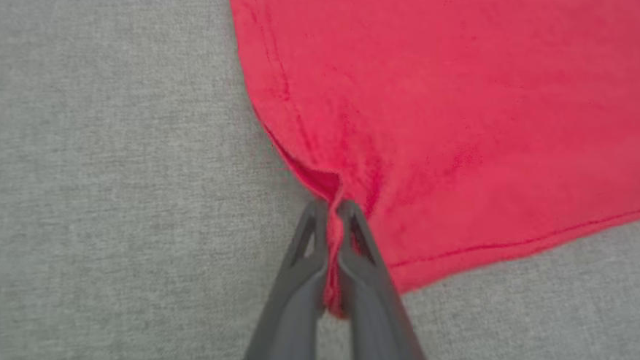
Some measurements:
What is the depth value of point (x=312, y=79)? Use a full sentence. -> Point (x=312, y=79) has a depth from the camera of 16.0 cm.
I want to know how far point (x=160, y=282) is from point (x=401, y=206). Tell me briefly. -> Straight-line distance, point (x=160, y=282) to point (x=401, y=206): 9.3 cm.
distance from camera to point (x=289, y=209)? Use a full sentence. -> The depth of point (x=289, y=209) is 14.0 cm.
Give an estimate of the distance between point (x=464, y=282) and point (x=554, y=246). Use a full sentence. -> The straight-line distance between point (x=464, y=282) and point (x=554, y=246) is 4.4 cm.
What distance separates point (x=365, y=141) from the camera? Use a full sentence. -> The camera depth at point (x=365, y=141) is 14.8 cm.
